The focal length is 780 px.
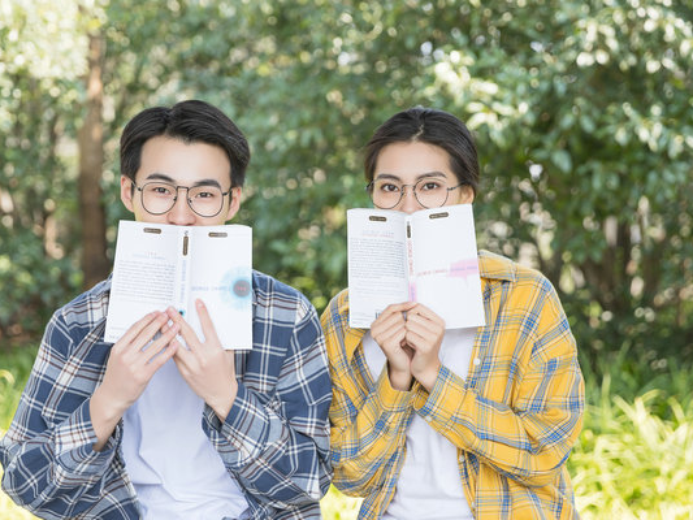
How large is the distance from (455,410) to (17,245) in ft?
21.7

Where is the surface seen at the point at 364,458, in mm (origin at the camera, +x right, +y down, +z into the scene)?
(48, 525, 2062)

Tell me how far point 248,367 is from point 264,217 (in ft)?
12.6

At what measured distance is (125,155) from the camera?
2.17 m

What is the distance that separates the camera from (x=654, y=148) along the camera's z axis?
13.3 feet

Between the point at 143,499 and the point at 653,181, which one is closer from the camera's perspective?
the point at 143,499

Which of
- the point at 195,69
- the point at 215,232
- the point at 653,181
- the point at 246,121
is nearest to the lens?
the point at 215,232

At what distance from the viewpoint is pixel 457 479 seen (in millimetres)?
2117

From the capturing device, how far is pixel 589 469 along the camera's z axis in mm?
3786

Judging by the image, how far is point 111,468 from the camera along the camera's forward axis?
78.7 inches

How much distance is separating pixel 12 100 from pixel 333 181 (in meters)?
2.47

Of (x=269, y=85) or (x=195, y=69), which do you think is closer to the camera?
(x=269, y=85)

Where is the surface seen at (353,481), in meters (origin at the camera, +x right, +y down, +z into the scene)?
(0.02, 0.61, 2.14)

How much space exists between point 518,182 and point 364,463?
357cm

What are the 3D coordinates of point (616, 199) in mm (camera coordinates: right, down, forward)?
(1648, -368, 4723)

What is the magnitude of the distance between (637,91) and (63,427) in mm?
3919

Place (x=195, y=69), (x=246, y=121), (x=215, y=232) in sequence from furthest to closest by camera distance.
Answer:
(x=195, y=69) → (x=246, y=121) → (x=215, y=232)

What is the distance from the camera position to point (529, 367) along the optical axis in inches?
83.2

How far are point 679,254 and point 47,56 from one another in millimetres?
4773

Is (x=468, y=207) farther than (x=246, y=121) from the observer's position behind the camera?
No

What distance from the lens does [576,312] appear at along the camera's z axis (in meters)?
5.89

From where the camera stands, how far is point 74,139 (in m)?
8.34

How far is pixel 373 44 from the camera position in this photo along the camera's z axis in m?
5.13
